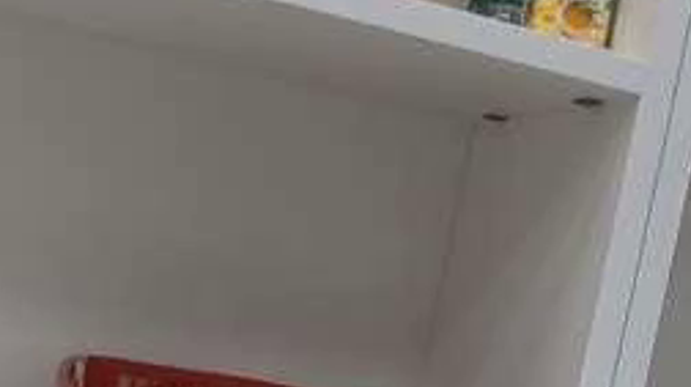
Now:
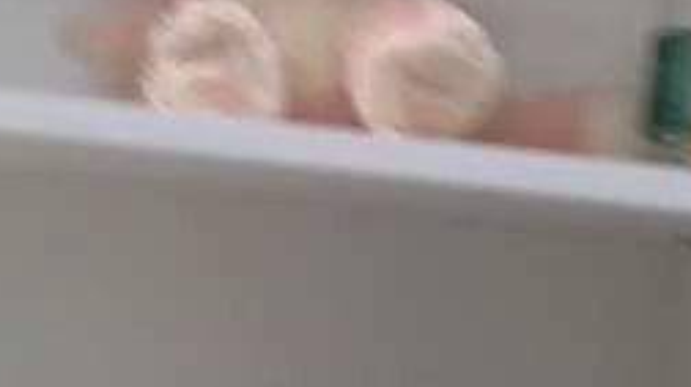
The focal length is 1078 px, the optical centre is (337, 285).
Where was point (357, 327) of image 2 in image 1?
[179, 170]
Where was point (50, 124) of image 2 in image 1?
out of view
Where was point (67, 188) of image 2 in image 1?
out of view
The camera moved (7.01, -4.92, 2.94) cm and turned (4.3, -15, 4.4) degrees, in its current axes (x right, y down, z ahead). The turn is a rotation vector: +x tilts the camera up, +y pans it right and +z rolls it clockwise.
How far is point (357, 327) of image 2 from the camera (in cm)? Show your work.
Same point in image 1: (179, 170)
Lens distortion: small
With the camera's turn undone = (179, 170) rotated by (-4.3, 15, -4.4) degrees = (458, 254)
Parallax in x = 458 − 357 = 101 px
Pixels from centre = 458 − 337 = 121 px
Depth = (focal length × move right − pixels from centre × move ahead) ÷ parallax = (1078 × 7.01 − 121 × 2.94) ÷ 101 = (7556.78 − 355.74) ÷ 101 = 7201.04 ÷ 101 = 71.3 cm
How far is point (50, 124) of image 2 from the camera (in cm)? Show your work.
Same point in image 1: out of view, so can't triangulate
Estimated depth ≈ 47.3 cm
